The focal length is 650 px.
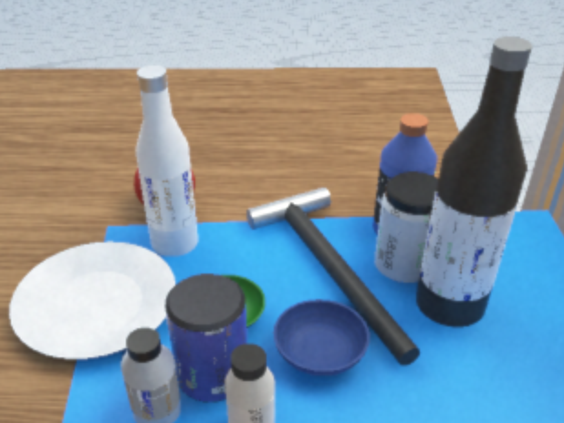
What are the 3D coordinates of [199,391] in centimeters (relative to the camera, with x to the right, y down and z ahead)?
(-7.9, 17.2, 61.4)

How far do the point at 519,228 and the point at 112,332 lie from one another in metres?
0.517

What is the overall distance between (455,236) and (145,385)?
0.325 m

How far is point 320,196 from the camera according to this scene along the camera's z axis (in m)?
0.859

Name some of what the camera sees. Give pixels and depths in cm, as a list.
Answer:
- plate [90,299]: 73.2 cm
- bottle [150,380]: 56.0 cm
- jar [404,225]: 70.9 cm

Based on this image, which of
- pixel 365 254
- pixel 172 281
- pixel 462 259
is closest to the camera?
pixel 462 259

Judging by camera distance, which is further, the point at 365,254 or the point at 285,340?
the point at 365,254

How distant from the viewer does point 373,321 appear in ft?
2.260

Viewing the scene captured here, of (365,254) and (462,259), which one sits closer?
(462,259)

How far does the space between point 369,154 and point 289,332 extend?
38.6 cm

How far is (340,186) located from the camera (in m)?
0.918

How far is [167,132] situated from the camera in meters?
0.708

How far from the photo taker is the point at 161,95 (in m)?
0.687

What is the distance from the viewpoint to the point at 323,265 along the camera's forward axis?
766 mm

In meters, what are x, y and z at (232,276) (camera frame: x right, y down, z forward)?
(-0.057, 0.074, 0.741)

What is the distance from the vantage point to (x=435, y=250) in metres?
0.670

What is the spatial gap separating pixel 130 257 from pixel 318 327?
24.5cm

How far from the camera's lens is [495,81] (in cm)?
56.6
